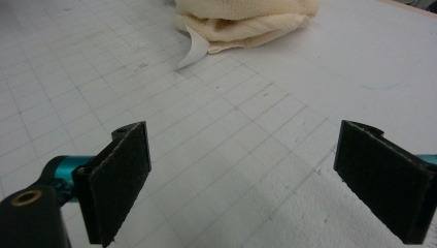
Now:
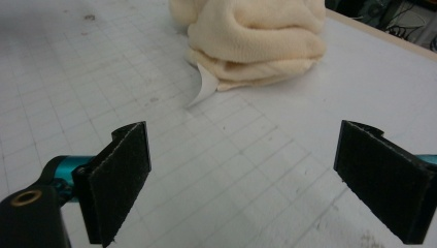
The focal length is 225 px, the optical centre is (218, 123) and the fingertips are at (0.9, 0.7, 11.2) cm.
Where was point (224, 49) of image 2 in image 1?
[212, 4]
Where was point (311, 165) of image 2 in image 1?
[309, 115]
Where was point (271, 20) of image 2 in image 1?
out of view
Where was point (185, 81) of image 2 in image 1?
[174, 47]
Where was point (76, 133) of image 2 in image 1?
[63, 101]
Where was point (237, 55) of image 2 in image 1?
[226, 11]
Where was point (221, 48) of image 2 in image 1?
[209, 3]
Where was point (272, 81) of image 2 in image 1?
[265, 40]
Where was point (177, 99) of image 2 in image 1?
[167, 64]
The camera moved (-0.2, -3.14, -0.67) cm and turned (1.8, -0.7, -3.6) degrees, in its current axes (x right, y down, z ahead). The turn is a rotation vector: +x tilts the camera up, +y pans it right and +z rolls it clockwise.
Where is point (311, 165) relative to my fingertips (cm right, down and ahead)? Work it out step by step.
Match in image 1: (309, 115)
Lens distortion: small
Without the rotation = (309, 115) rotated by (-1.8, 0.7, 3.6) degrees = (312, 128)
Shift in y = 128 - 165 = -37 px
Pixels from centre = 128 - 123 = 5 px
Depth = (focal length * move down - pixels from centre * move ahead) / shift = (225 * (-3.14) - 5 * (-0.67)) / (-37) = (-706.5 - (-3.35)) / (-37) = -703.15 / (-37) = 19.0 cm
Right of the camera ≈ 8.0 cm
Down from the camera ≈ 3.6 cm
From the fingertips = (right, down, depth) - fingertips = (8.0, 3.6, 19.0) - (0.9, 0.7, 11.2) = (7.1, 2.9, 7.8) cm
Between the fingers? no
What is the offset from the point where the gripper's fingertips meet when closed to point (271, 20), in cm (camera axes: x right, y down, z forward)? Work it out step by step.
Match in image 1: out of view, so can't triangulate
Estimated depth ≈ 23.2 cm
Right of the camera ≈ 5.6 cm
Down from the camera ≈ -10.7 cm
From the fingertips = (right, down, depth) - fingertips = (5.6, -10.7, 23.2) - (0.9, 0.7, 11.2) = (4.7, -11.4, 12.0) cm
Between the fingers? no
